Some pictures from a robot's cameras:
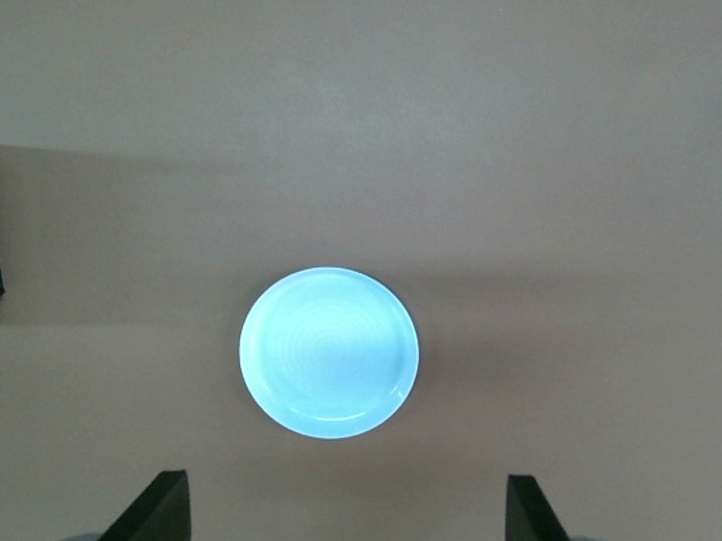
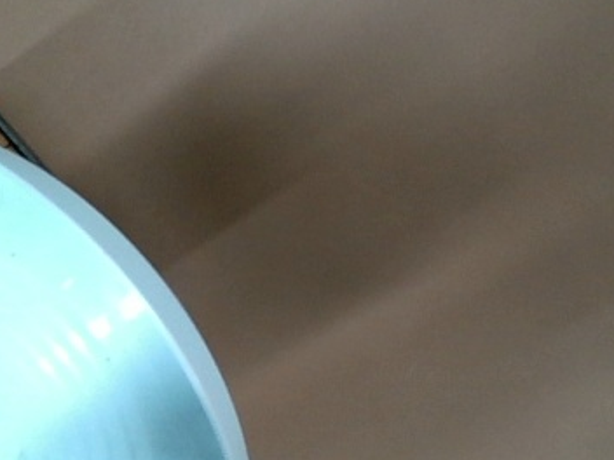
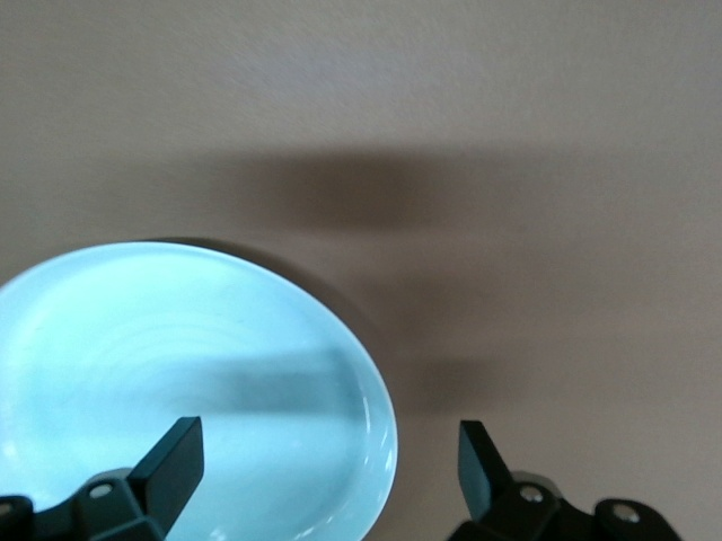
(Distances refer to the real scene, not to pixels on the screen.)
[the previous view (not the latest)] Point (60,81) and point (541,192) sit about 35.6 cm from each other.
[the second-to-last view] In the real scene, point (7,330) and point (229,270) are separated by 37.1 cm, point to point.
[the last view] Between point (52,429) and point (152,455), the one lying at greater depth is point (52,429).
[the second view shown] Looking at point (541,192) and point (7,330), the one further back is point (541,192).
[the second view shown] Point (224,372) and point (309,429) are 9.3 cm apart.
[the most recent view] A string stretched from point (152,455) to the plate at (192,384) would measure 7.8 cm.
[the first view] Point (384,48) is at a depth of 53.6 cm.
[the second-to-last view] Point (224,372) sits 57.0 cm from the camera.
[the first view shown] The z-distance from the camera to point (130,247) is 57.6 cm.
